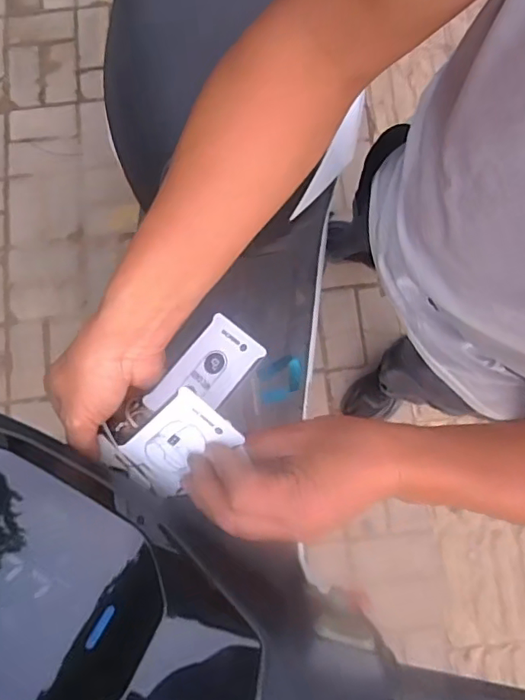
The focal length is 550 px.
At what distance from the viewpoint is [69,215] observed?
139.4cm

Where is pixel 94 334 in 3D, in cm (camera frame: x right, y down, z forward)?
(-10.8, -1.2, 35.3)

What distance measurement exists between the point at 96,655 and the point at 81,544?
0.181 ft

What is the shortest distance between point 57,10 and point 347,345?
1.240 metres

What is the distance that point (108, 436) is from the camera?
1.325ft

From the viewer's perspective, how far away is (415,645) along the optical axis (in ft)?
4.409

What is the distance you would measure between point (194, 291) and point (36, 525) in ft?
0.551

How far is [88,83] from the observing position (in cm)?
140.7

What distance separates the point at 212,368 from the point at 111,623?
16.0cm

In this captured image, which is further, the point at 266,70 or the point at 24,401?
the point at 24,401

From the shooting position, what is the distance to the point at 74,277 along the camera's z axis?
4.619ft

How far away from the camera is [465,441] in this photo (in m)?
0.372

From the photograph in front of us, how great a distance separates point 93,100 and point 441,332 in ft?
4.187

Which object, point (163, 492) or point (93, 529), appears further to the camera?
point (163, 492)

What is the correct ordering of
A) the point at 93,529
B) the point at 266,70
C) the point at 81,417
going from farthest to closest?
1. the point at 81,417
2. the point at 93,529
3. the point at 266,70

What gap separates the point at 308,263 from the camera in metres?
1.045

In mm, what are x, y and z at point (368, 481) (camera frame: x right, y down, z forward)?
(66, 78, 358)

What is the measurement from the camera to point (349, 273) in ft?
4.491

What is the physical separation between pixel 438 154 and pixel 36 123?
53.10 inches

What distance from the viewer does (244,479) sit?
0.348 meters

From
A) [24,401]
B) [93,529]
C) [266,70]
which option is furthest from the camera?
[24,401]

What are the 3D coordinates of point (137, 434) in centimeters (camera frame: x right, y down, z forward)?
(-8.4, 5.4, 38.1)

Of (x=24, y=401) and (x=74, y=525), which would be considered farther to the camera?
(x=24, y=401)
